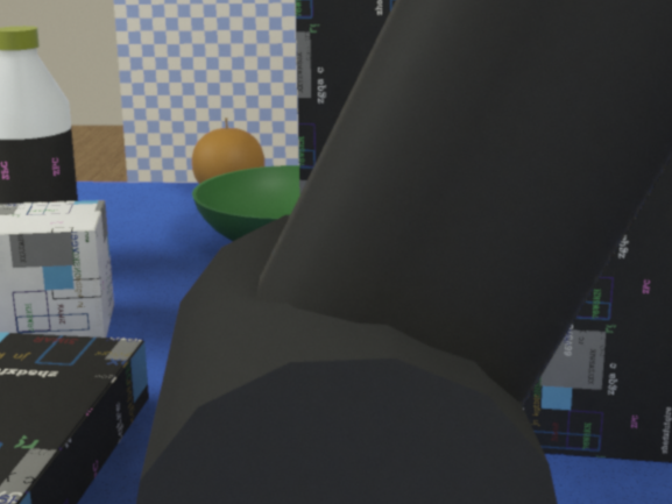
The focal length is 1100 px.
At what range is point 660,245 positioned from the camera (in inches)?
19.83

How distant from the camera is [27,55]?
758 millimetres

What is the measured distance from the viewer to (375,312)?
24.0 cm

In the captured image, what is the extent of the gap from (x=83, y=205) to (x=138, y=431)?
0.629 feet

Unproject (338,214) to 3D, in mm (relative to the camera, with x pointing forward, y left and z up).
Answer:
(245, 0, 8)

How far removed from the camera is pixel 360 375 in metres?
0.224

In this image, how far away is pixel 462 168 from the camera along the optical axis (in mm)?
230

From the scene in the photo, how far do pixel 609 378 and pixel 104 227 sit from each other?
0.340 meters

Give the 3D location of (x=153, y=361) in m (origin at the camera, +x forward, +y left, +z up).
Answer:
(0.656, 0.109, -0.066)

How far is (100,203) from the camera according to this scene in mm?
711

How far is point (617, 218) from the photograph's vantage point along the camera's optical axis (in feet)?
0.795

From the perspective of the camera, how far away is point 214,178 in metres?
0.895

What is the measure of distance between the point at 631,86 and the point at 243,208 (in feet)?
2.278

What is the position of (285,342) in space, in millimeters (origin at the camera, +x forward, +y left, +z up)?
(232, 11, -19)

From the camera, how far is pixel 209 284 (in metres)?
0.301
